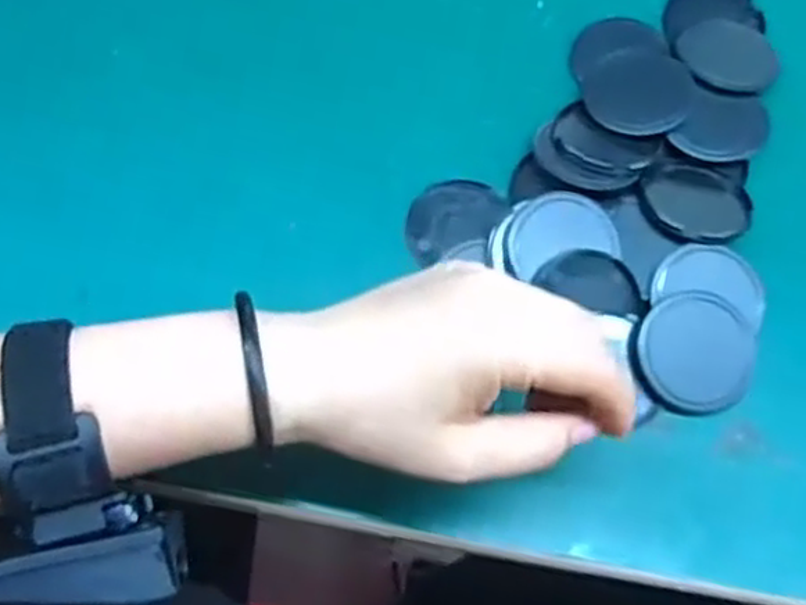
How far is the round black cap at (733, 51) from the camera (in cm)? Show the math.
Endpoints: (680, 34), (776, 78)
Real span ≈ 5.2 cm
Span in pixels = √((776 − 680)² + (78 − 34)²) = 106 px
Focal length ≈ 940 px
Depth = focal length × real span / span in pixels = 940 × 5.2 / 106 = 46.1 cm
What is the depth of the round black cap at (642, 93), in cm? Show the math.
Endpoints: (579, 91), (692, 91)
Real span ≈ 5.4 cm
Span in pixels = 692 − 579 = 113 px
Depth = focal length × real span / span in pixels = 940 × 5.4 / 113 = 44.9 cm
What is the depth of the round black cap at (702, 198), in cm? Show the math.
Endpoints: (638, 194), (752, 210)
Real span ≈ 5.1 cm
Span in pixels = √((752 − 638)² + (210 − 194)²) = 115 px
Depth = focal length × real span / span in pixels = 940 × 5.1 / 115 = 41.7 cm
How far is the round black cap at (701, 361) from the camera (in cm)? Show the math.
Endpoints: (630, 348), (757, 348)
Real span ≈ 5.4 cm
Span in pixels = 757 − 630 = 127 px
Depth = focal length × real span / span in pixels = 940 × 5.4 / 127 = 40.0 cm
